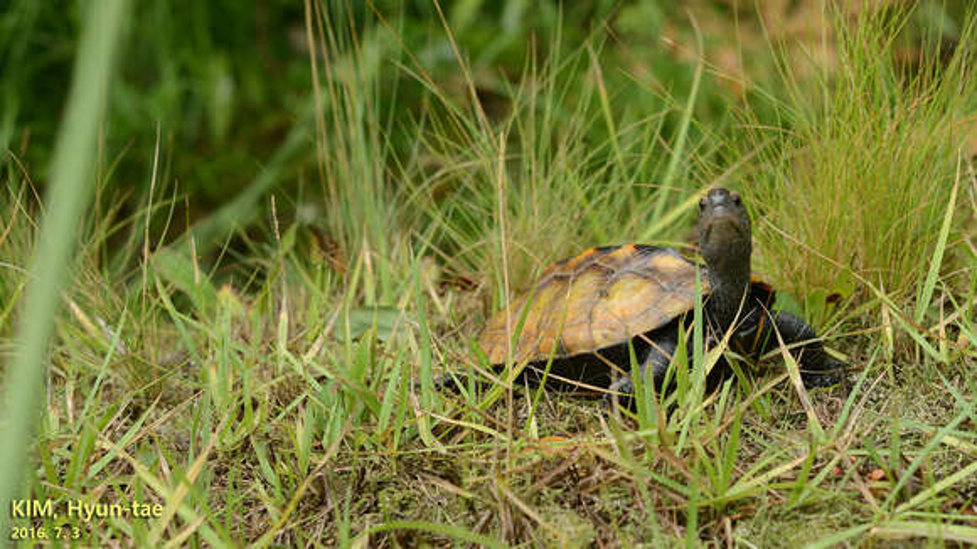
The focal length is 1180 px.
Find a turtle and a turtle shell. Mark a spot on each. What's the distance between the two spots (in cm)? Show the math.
Turtle: pixel (651, 312), depth ≈ 62.8 cm
Turtle shell: pixel (597, 302), depth ≈ 65.0 cm
Difference in the image plane ≈ 2.7 cm
Depth difference = 65.0 - 62.8 = 2.2 cm
Total distance = √(difference in the image plane² + depth difference²) = √(2.7² + 2.2²) = 3.5 cm
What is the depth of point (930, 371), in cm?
60.4
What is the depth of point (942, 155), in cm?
65.3
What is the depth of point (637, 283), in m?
0.65
